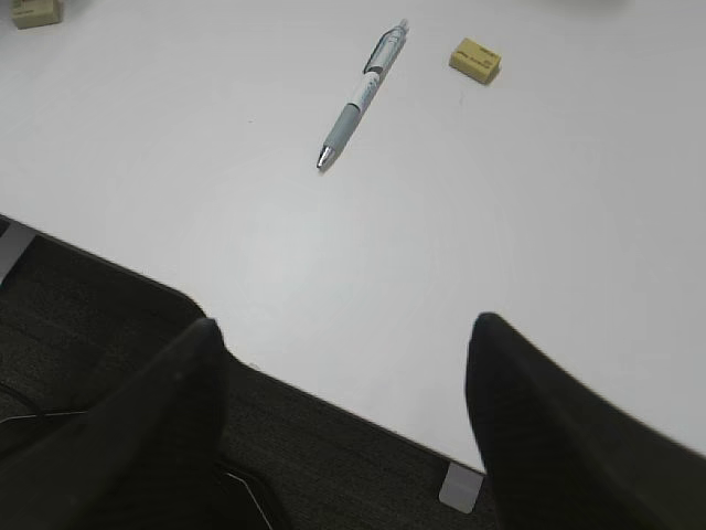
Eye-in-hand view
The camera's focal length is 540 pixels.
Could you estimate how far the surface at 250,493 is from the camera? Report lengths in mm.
The camera is 846 millimeters from the surface at 250,493.
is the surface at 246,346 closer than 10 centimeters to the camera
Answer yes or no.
No.
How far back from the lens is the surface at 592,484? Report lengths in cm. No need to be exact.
Roughly 7 centimeters.
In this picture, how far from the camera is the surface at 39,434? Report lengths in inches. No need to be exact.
Its depth is about 32 inches.
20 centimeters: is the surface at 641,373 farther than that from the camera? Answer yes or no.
Yes.
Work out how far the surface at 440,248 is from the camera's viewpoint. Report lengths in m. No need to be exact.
That's 0.35 meters.
